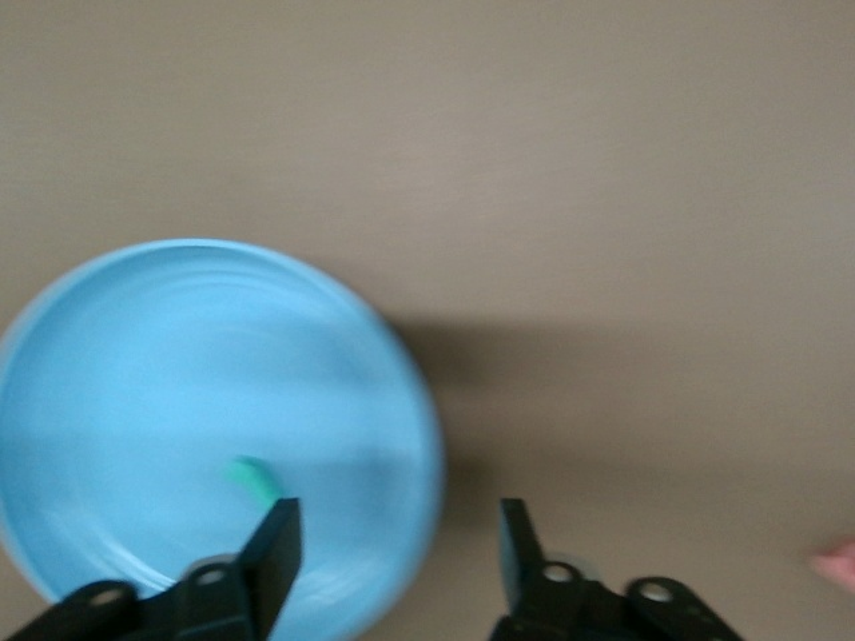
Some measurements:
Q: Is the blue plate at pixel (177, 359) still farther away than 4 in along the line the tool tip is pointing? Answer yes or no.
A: No.
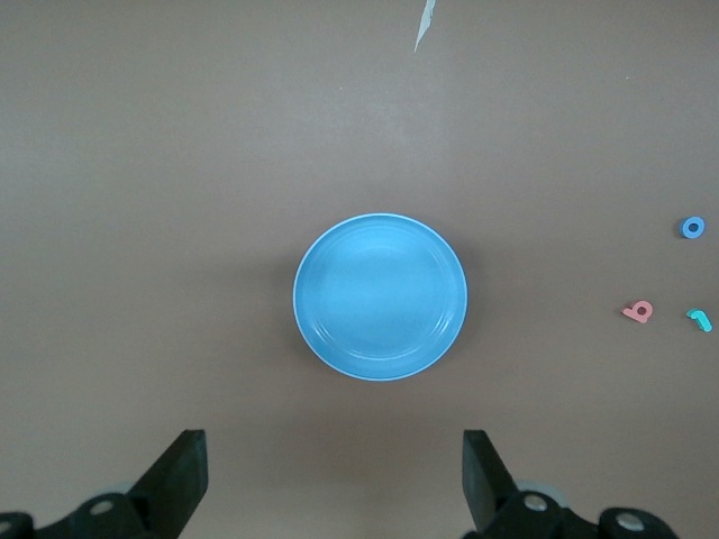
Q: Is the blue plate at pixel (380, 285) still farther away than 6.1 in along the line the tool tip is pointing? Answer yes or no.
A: Yes.
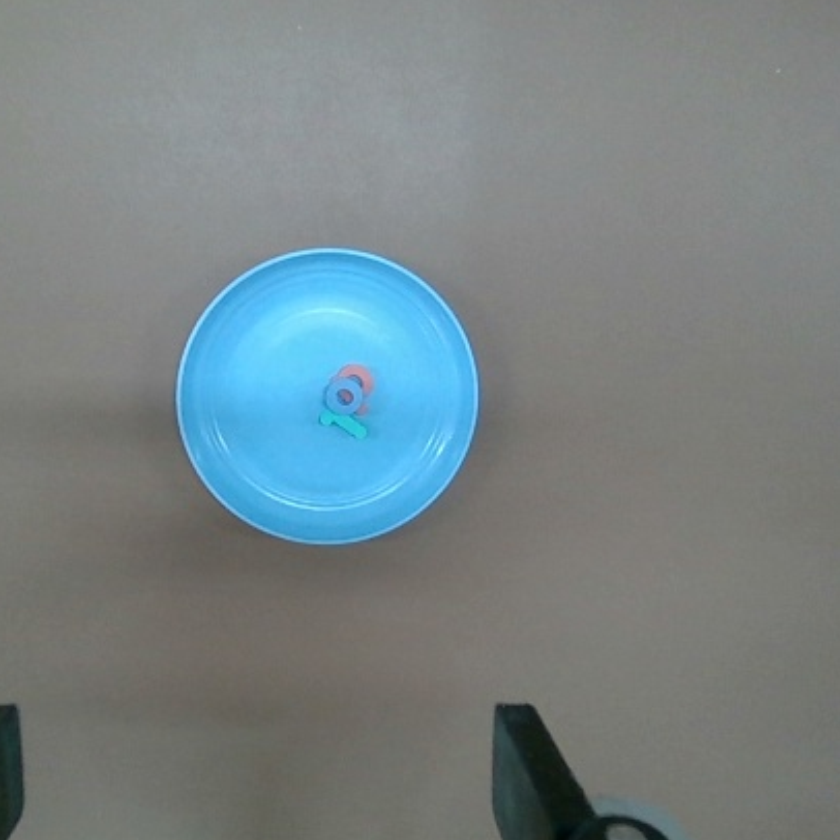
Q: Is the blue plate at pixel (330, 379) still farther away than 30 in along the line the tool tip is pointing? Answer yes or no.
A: No.
